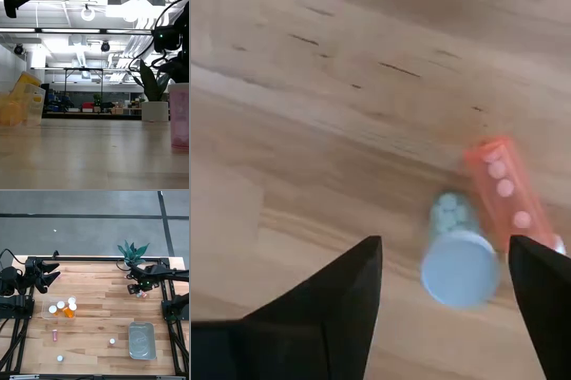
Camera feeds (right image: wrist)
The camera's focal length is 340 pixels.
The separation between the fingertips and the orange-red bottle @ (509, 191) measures 7 centimetres.
